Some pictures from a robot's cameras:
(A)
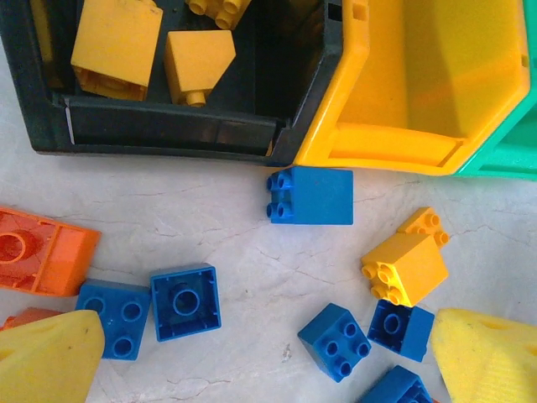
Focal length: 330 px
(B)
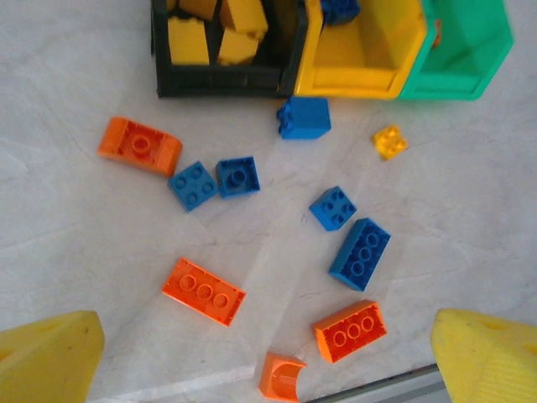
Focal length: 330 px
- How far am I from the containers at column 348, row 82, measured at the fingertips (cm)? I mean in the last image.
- 27.9 centimetres
